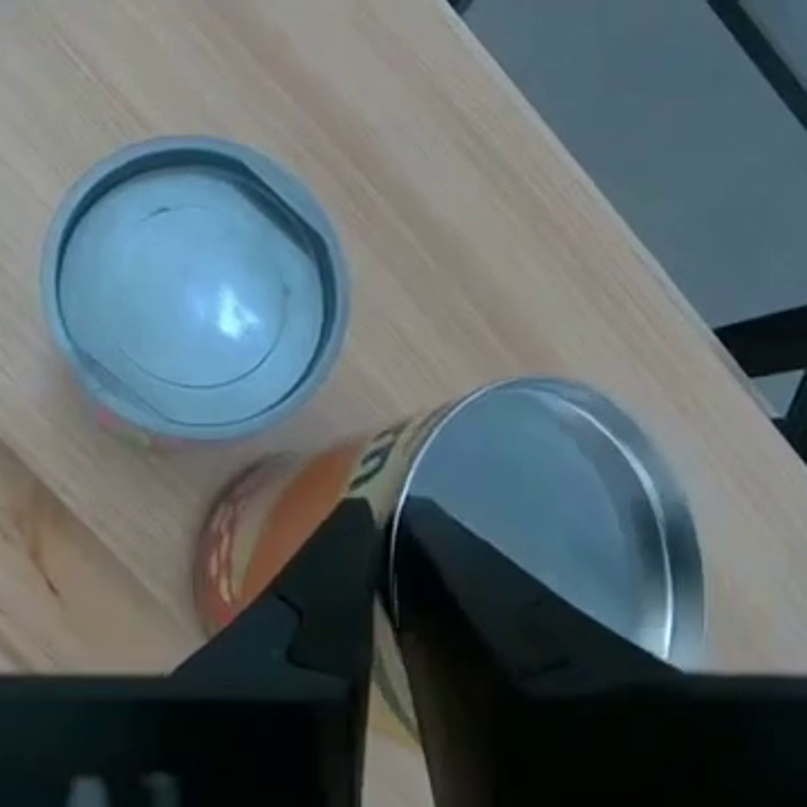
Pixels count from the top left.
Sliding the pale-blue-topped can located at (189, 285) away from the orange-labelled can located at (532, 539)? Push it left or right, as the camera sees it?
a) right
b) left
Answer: b
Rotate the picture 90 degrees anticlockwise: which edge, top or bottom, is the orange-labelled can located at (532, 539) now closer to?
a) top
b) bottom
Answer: a
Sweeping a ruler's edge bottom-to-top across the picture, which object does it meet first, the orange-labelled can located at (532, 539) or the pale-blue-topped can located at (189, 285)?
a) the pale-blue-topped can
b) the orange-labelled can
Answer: b
